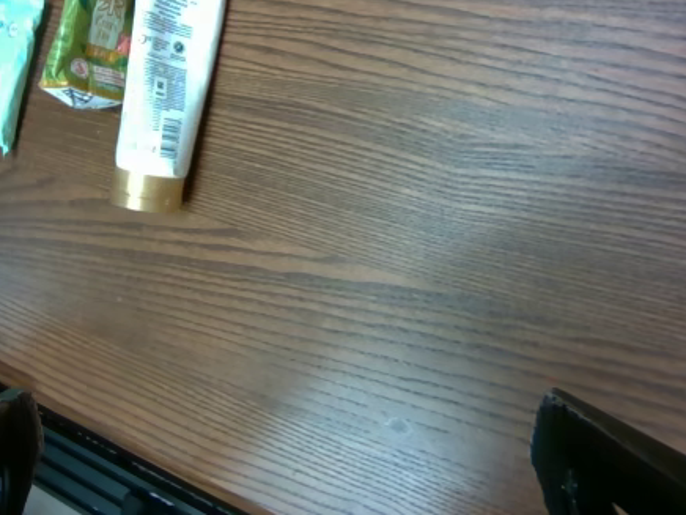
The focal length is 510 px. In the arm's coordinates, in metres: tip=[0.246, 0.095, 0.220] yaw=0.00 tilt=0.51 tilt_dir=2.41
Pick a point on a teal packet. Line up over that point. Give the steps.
Teal packet: at (2, 10)
Going straight down, the gripper lands at: (433, 255)
Gap right in the picture: about -0.342 m
Gap up in the picture: about 0.180 m
Picture right, in the arm's axes = (cos(yaw), sin(yaw)) = (cos(0.00), sin(0.00)) = (1.000, 0.000)
Picture up, in the arm's axes = (-sin(yaw), cos(yaw)) = (0.000, 1.000)
Move = gap right * picture right + gap up * picture up = -0.342 * (1.000, 0.000) + 0.180 * (0.000, 1.000) = (-0.342, 0.180) m
Target = tip + move = (0.246, 0.095) + (-0.342, 0.180) = (-0.096, 0.275) m
Distance to move = sqrt((-0.342)^2 + 0.180^2) = 0.386 m
Already lined up (within 0.02 m)? 0.386 >= 0.02, so no
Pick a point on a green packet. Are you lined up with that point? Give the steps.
Green packet: at (84, 76)
Going straight down, the gripper lands at: (433, 255)
Gap right in the picture: about -0.233 m
Gap up in the picture: about 0.115 m
Picture right, in the arm's axes = (cos(yaw), sin(yaw)) = (cos(0.00), sin(0.00)) = (1.000, 0.000)
Picture up, in the arm's axes = (-sin(yaw), cos(yaw)) = (0.000, 1.000)
Move = gap right * picture right + gap up * picture up = -0.233 * (1.000, 0.000) + 0.115 * (0.000, 1.000) = (-0.233, 0.115) m
Target = tip + move = (0.246, 0.095) + (-0.233, 0.115) = (0.013, 0.210) m
Distance to move = sqrt((-0.233)^2 + 0.115^2) = 0.260 m
Lined up (within 0.02 m)? 0.260 >= 0.02, so no
